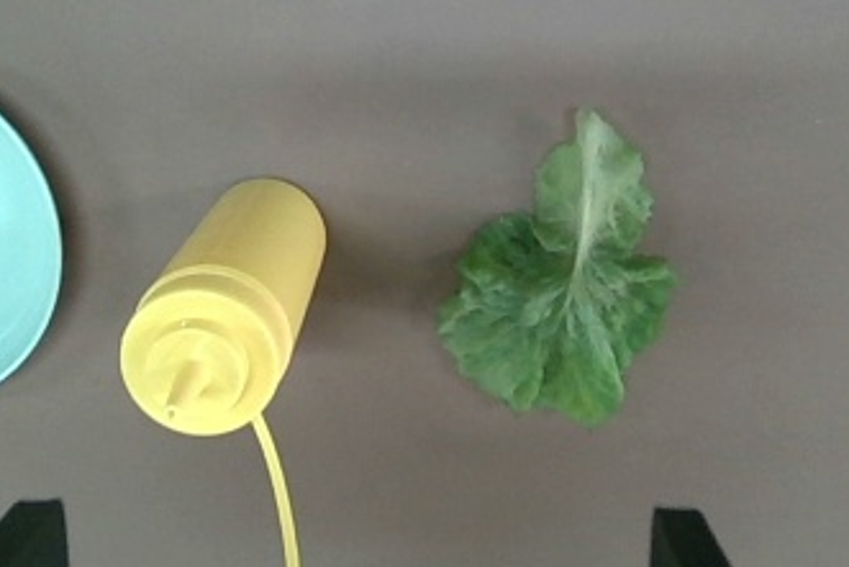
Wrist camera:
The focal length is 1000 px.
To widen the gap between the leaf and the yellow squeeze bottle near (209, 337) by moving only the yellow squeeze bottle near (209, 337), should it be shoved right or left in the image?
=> left
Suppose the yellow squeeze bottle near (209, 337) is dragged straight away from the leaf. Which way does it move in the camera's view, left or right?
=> left
